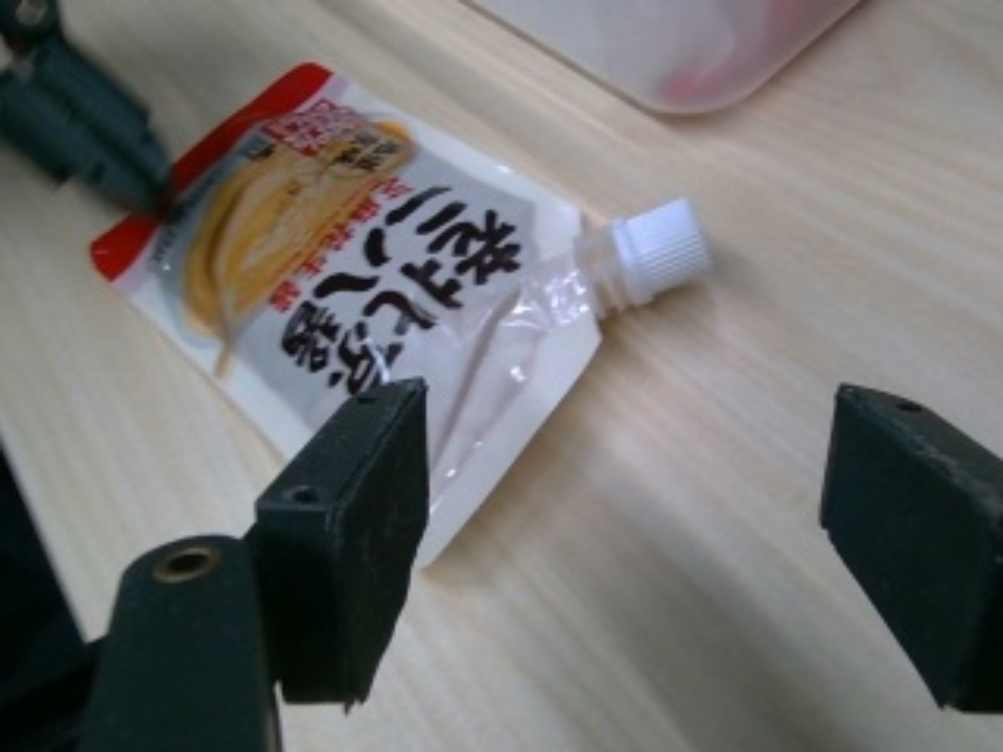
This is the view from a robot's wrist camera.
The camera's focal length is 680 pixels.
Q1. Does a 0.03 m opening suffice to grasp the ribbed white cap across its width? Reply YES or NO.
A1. YES

